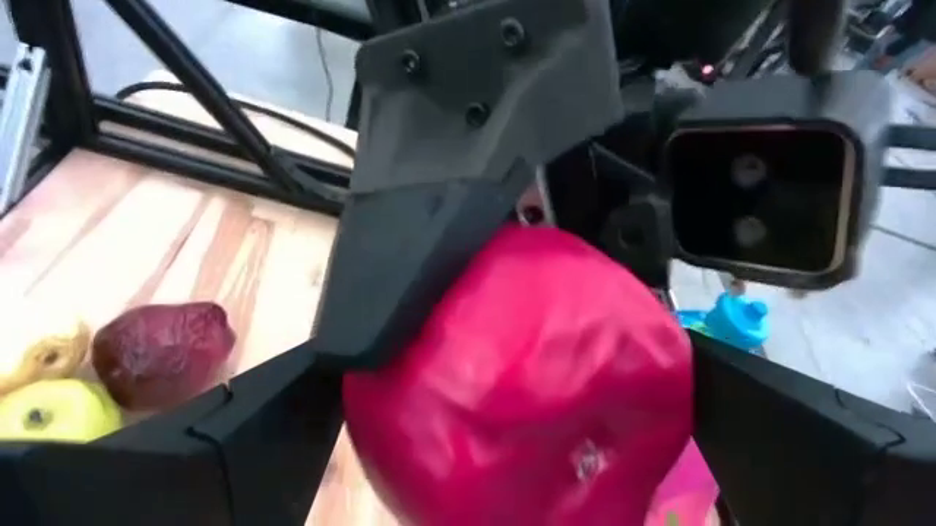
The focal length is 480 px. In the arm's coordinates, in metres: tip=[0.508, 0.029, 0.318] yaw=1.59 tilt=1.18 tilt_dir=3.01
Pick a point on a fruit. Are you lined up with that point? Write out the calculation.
Fruit: pixel (527, 382)
Where the gripper would land if it went straight down: (515, 345)
Error right in the image ~ -0.010 m, ignoring height (the point only appears right of the landing spot because of the viewpoint)
Error up in the image ~ -0.026 m
Image right, in the arm's axes = (cos(yaw), sin(yaw)) = (cos(1.59), sin(1.59)) = (-0.019, 1.000)
Image up, in the arm's axes = (-sin(yaw), cos(yaw)) = (-1.000, -0.019)
Move = error right * image right + error up * image up = -0.010 * (-0.019, 1.000) + (-0.026) * (-1.000, -0.019) = (0.026, -0.010) m
New position = tip + move = (0.508, 0.029) + (0.026, -0.010) = (0.534, 0.019) m
Length of the move = sqrt(0.026**2 + (-0.010)**2) = 0.028 m
Lined up (within 0.02 m)? 0.028 >= 0.02, so no
